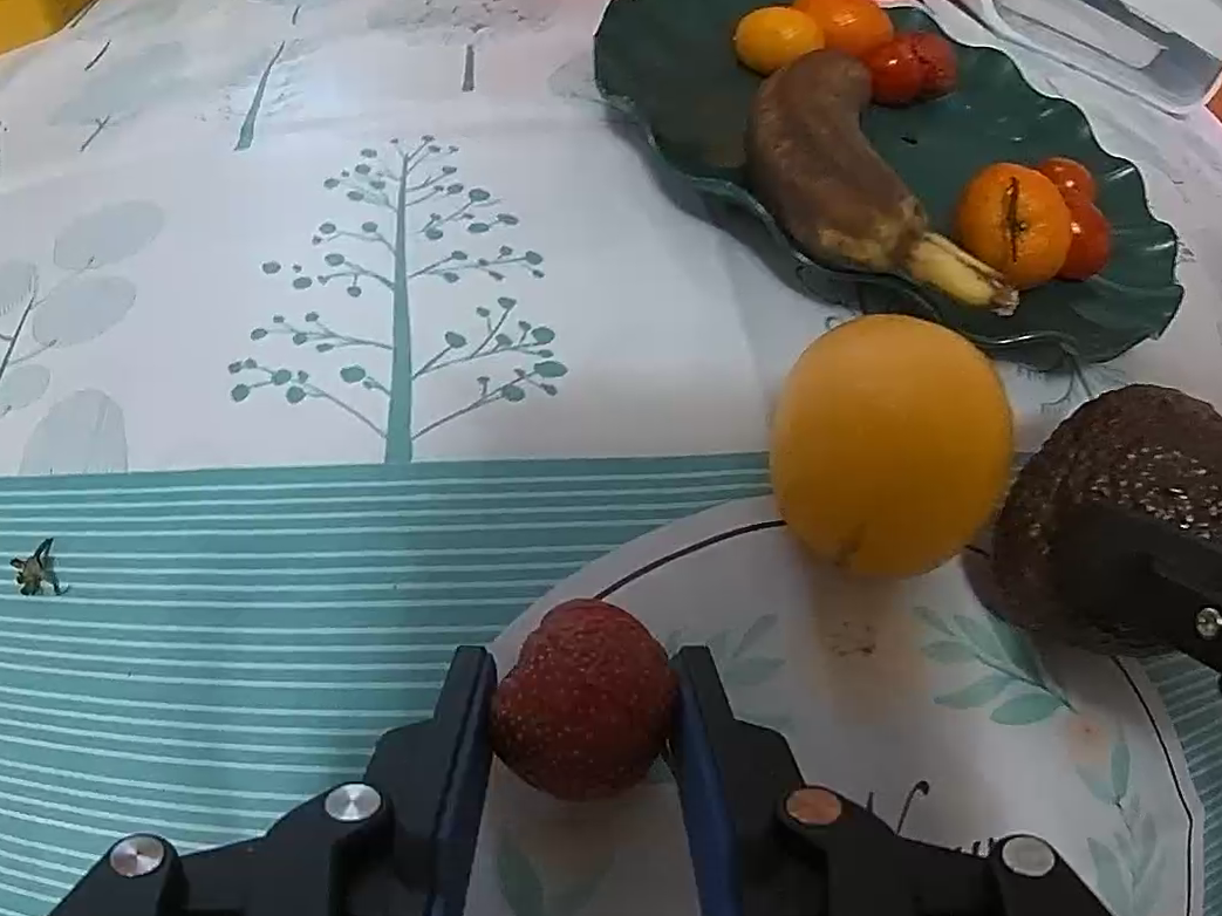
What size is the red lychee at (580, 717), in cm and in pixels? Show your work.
Actual span ≈ 3.1 cm
Opposite edges: (539, 790), (638, 619)
Span in the image = √((638 - 539)² + (790 - 619)²) = 198 px
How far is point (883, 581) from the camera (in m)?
0.150
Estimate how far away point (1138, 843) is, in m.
0.118
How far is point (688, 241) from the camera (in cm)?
20.0
